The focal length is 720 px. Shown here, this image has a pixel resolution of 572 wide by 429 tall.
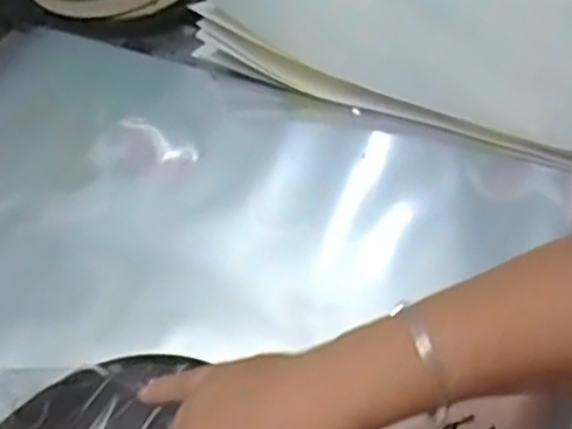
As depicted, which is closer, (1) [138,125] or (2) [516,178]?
(2) [516,178]

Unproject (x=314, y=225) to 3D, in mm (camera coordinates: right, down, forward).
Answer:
(25, 9, 611)

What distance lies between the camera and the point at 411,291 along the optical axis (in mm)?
591

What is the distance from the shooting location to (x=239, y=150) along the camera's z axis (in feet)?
2.03

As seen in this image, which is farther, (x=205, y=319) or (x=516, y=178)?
(x=205, y=319)

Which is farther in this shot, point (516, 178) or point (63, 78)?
point (63, 78)

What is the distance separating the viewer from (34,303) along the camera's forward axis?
0.62 metres

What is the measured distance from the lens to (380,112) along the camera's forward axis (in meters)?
0.55

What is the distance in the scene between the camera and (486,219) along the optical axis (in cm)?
54.9

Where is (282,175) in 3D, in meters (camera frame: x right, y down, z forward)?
(0.000, -0.031, 0.611)

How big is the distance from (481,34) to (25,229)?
40.0cm

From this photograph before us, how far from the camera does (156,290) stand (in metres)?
0.64

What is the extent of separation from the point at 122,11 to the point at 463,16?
0.28m

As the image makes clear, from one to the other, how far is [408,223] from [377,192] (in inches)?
1.42

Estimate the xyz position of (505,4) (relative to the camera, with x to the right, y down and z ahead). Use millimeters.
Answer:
(183, -175, 590)

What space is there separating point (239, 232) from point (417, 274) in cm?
15.5

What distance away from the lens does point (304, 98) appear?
57.7cm

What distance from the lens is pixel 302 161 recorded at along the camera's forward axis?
60.5cm

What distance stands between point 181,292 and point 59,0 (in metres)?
0.26

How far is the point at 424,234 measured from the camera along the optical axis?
0.57m

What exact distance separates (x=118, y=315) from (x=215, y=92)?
0.659 ft
